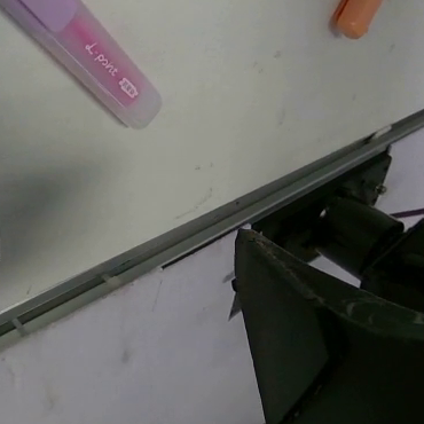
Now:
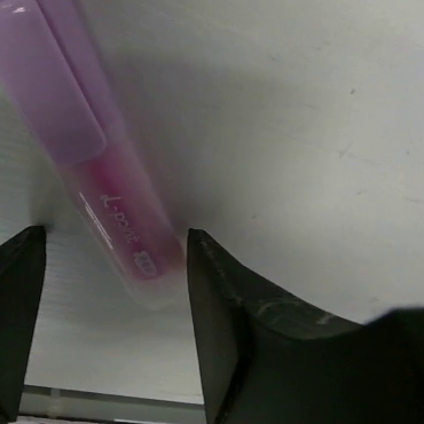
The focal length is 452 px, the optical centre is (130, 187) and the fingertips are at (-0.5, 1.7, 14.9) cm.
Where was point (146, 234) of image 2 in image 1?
[120, 64]
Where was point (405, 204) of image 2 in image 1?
out of view
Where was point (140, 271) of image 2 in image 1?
[127, 94]
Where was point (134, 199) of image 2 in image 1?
[105, 40]
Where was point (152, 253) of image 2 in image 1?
[130, 77]
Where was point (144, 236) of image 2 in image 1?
[120, 66]
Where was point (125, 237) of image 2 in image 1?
[109, 72]
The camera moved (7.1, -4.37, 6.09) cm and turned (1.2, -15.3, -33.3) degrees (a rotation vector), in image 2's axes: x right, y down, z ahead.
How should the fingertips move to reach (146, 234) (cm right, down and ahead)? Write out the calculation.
Match in image 1: (120, 64)
Lens distortion: small
Corrected for the turn = (120, 64) rotated by (-1.2, 15.3, 33.3) degrees = (307, 118)
Parallax in x = 307 - 146 = 161 px
Pixels from centre = 307 - 130 = 177 px
Depth = (focal length × move right - pixels from centre × move ahead) / parallax = (452 × 7.1 - 177 × 6.09) / 161 = (3209.2 - 1077.93) / 161 = 2131.27 / 161 = 13.2 cm
Right of the camera = (x - centre x) × depth / focal length = (146 - 130) × 13.2 / 452 = 0.5 cm
Down from the camera = (y - centre y) × depth / focal length = (234 - 187) × 13.2 / 452 = 1.4 cm
From the fingertips = (right, down, depth) - fingertips = (0.5, 1.4, 13.2) - (-0.5, 1.7, 14.9) = (1.0, -0.3, -1.7) cm
Would the fingertips close on that exact spot? maybe
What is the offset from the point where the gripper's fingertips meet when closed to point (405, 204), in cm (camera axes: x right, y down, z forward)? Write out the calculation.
Match in image 1: out of view, so can't triangulate
Depth by eye ≈ 14.8 cm
Right of the camera = (x - centre x) × depth / focal length = (405 - 130) × 14.8 / 452 = 9.0 cm
Down from the camera = (y - centre y) × depth / focal length = (204 - 187) × 14.8 / 452 = 0.6 cm
From the fingertips = (right, down, depth) - fingertips = (9.0, 0.6, 14.8) - (-0.5, 1.7, 14.9) = (9.5, -1.1, -0.1) cm
Would the fingertips close on that exact spot? no
